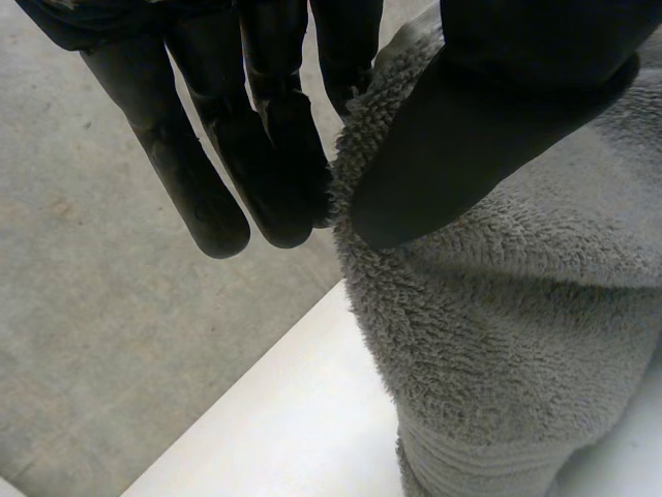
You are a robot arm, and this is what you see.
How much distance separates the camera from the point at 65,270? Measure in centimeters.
The distance between the lens and the point at 65,270 is 64 centimeters.
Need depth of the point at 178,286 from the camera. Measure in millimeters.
The point at 178,286 is at a depth of 708 millimeters.
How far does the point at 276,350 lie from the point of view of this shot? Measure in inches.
The point at 276,350 sits 29 inches from the camera.
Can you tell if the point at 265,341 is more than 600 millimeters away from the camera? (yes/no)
Yes.
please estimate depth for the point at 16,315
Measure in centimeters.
Looking through the camera, the point at 16,315 is about 62 centimeters away.
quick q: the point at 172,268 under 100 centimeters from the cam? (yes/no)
Yes.
